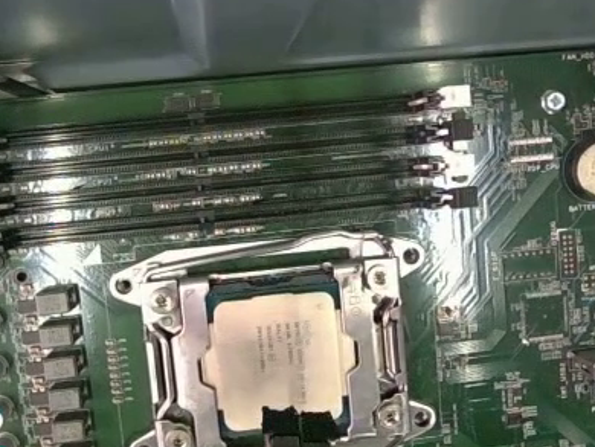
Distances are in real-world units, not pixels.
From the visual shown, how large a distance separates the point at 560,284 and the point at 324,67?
111mm

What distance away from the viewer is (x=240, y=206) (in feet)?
0.643

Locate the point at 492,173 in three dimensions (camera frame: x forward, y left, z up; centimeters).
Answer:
(20.7, -6.5, 1.7)

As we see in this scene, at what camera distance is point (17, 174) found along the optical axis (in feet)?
0.605

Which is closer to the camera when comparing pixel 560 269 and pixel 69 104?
pixel 69 104

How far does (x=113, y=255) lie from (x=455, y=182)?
0.113m

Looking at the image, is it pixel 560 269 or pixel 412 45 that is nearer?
pixel 412 45

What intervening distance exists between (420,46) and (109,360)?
0.459 feet

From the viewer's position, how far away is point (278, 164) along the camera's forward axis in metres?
0.196

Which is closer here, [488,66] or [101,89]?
[101,89]

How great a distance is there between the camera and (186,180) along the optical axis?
19.3cm

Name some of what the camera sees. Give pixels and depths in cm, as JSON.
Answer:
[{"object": "green motherboard", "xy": [537, 321], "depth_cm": 21.5}, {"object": "cpu", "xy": [278, 340], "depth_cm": 19.5}]

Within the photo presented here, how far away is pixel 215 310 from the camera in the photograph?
19.2cm

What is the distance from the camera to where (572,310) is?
21.6 centimetres

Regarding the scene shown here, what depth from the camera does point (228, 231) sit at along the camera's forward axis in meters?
0.197

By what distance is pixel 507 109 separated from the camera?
0.675 ft

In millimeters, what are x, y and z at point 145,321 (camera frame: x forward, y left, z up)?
(193, 49, -31)

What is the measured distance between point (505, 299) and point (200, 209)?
10.9cm
